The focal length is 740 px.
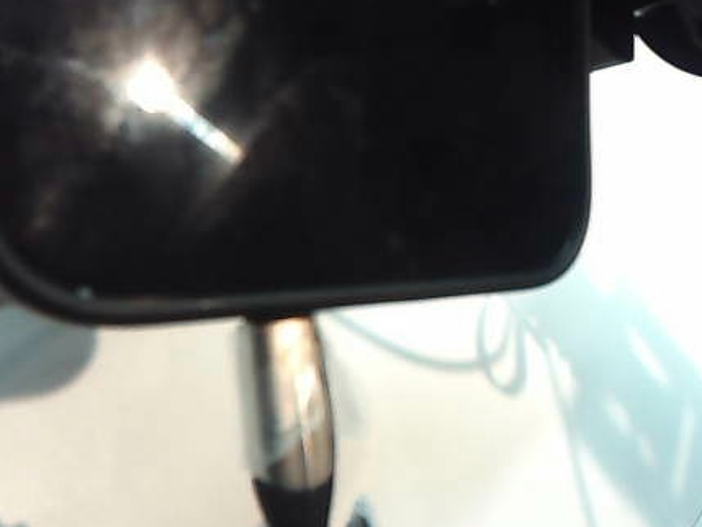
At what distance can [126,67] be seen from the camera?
6.9 cm

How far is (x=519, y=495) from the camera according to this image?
25.4cm

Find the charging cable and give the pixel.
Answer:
(287, 405)

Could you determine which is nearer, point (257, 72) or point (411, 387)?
point (257, 72)

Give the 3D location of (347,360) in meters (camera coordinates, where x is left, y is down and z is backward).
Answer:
(0.001, 0.029, -0.225)

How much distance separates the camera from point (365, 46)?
0.083 meters

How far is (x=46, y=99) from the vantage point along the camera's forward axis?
2.59 inches

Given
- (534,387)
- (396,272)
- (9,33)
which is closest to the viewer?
(9,33)

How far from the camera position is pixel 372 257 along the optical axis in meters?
0.083

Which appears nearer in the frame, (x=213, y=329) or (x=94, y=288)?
(x=94, y=288)

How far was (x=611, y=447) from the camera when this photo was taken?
298 millimetres

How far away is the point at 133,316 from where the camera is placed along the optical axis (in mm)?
71

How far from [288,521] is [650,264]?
33.3cm

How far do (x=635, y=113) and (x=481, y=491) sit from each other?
10.84 inches

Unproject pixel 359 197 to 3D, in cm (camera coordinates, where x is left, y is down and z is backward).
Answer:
(-0.1, -0.7, -8.2)

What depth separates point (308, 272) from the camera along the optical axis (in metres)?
0.079

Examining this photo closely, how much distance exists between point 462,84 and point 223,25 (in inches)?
1.24

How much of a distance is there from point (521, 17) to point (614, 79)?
14.19 inches
